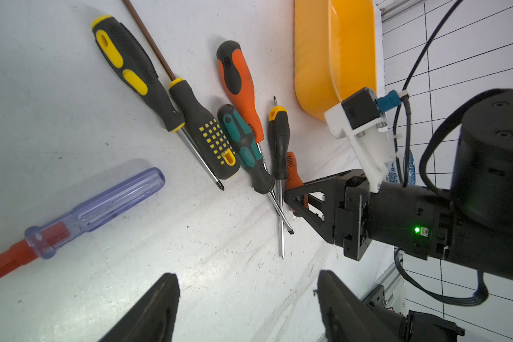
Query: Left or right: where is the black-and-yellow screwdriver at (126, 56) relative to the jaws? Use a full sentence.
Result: To line up with the black-and-yellow screwdriver at (126, 56), the gripper must shift left.
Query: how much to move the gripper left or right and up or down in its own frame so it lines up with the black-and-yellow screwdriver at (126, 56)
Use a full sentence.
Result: Aligning the claw with the black-and-yellow screwdriver at (126, 56) in the gripper frame takes 7.9cm to the left and 9.1cm up.
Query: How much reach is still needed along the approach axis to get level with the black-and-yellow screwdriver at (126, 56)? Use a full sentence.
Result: The remaining forward travel before the fingers are even with the black-and-yellow screwdriver at (126, 56) is 9.2cm.
